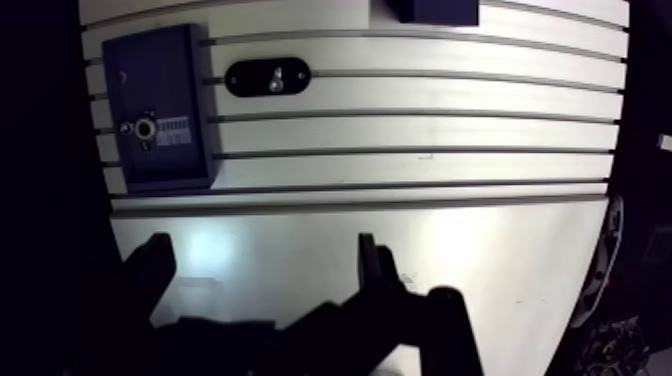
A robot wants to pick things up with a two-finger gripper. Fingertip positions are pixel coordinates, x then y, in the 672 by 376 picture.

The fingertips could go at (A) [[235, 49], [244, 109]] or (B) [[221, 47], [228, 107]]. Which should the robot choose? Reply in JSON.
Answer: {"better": "A", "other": "slips"}

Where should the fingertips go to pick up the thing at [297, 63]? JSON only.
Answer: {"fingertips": [[249, 52], [253, 105]]}

